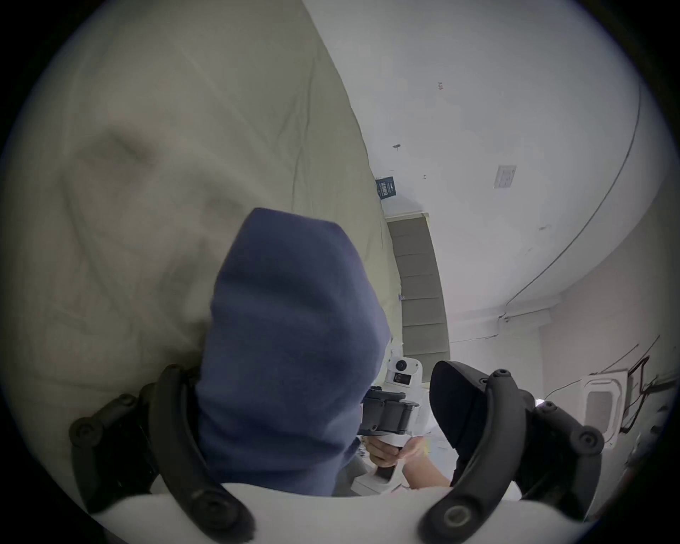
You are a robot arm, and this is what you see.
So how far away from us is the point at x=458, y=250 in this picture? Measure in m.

1.914 m

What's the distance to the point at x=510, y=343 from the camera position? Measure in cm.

346.2 cm

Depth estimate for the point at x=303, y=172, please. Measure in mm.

176 mm

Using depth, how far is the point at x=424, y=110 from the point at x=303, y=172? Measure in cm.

102.9 cm

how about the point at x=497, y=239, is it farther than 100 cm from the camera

Yes

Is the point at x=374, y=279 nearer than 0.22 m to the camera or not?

No

